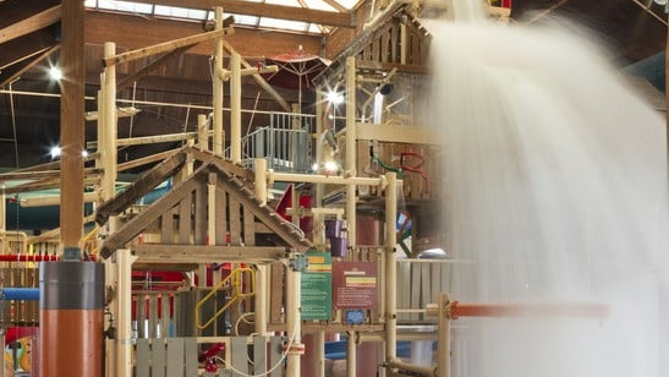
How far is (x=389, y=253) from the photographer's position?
1114cm

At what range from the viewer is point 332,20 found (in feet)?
73.2

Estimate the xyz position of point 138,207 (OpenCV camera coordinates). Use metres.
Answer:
(-2.42, 0.24, 11.91)

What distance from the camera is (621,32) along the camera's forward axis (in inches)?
751

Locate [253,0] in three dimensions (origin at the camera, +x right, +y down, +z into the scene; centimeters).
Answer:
(-203, -476, 2437)

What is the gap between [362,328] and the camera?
36.3 feet

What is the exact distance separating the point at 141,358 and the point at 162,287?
9.52 m

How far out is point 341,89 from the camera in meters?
15.1

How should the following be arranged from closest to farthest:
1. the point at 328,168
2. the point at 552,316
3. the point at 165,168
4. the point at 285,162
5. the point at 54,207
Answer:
the point at 165,168
the point at 552,316
the point at 328,168
the point at 285,162
the point at 54,207

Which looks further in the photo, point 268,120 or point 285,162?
point 268,120

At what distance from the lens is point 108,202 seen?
31.1 feet

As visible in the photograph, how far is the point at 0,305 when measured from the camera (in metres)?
13.1

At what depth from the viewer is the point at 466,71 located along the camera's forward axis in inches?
511

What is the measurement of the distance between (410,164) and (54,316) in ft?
23.9

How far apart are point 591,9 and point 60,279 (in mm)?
13393

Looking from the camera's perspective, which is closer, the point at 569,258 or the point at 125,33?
the point at 569,258

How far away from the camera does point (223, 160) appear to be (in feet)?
29.2

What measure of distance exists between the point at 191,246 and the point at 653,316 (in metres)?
7.26

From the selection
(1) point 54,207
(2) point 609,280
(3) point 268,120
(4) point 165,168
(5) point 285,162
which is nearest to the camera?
(4) point 165,168

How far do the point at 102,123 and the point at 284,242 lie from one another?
263 cm

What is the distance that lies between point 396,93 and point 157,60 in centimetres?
507

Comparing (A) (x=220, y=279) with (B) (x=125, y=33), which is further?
(B) (x=125, y=33)

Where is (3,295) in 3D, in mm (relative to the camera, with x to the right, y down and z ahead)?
(-4084, 1331, 11915)
